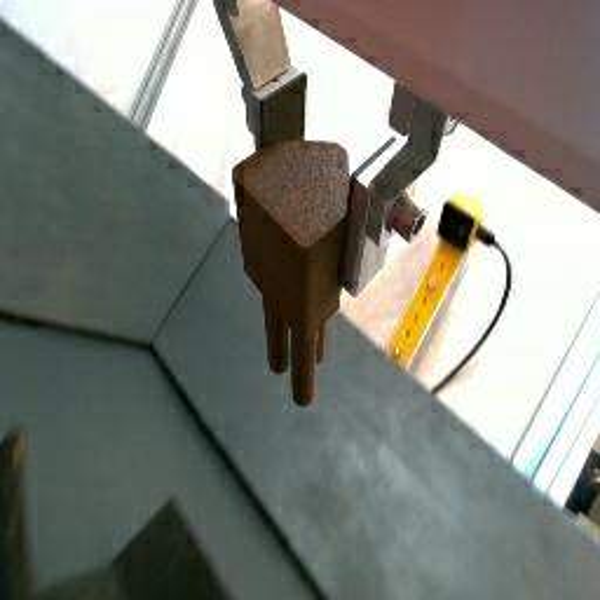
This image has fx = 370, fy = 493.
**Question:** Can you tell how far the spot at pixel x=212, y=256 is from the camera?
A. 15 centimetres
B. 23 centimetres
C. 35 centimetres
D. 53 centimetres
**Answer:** D

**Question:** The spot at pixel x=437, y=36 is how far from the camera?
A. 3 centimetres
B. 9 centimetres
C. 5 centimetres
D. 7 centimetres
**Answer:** D

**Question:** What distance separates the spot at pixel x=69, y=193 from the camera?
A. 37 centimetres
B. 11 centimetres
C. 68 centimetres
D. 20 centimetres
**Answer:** A

